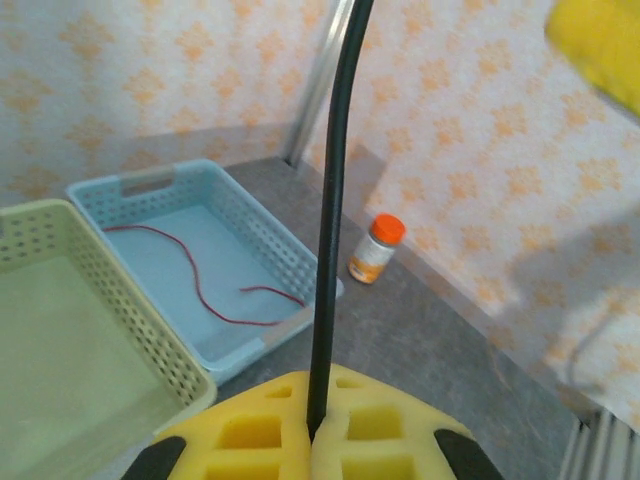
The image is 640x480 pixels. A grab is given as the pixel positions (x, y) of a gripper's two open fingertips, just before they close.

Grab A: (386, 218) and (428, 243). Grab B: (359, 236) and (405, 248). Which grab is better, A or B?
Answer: B

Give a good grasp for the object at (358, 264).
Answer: [[361, 226], [401, 251]]

